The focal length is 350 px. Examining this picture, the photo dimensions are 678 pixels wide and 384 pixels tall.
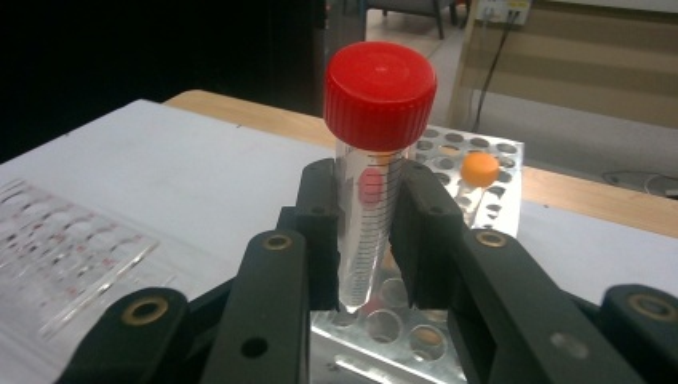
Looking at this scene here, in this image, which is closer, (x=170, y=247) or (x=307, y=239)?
(x=307, y=239)

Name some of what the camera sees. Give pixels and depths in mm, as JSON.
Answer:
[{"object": "red-capped centrifuge tube", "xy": [373, 160], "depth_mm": 68}, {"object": "metal tube rack", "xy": [507, 199], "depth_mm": 261}]

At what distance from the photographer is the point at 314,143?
0.492m

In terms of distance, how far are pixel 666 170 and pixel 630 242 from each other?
5.774 feet

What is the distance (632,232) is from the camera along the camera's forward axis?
33.8 centimetres

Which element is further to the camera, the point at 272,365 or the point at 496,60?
the point at 496,60

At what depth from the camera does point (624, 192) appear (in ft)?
1.362

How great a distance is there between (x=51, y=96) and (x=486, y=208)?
38.45 inches

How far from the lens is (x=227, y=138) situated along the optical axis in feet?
1.531

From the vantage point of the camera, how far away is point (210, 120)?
505mm

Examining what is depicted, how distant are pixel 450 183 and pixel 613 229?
198 millimetres

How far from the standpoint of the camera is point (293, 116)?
55.9 cm

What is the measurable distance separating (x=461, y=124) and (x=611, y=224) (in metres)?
1.368

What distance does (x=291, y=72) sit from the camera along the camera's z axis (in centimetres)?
150.0

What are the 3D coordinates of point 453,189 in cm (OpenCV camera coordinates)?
(9.0, -0.3, 27.0)

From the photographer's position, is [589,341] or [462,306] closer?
[589,341]

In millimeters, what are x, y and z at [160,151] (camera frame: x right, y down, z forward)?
(-227, -54, 443)

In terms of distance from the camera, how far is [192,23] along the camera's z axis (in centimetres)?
112.2
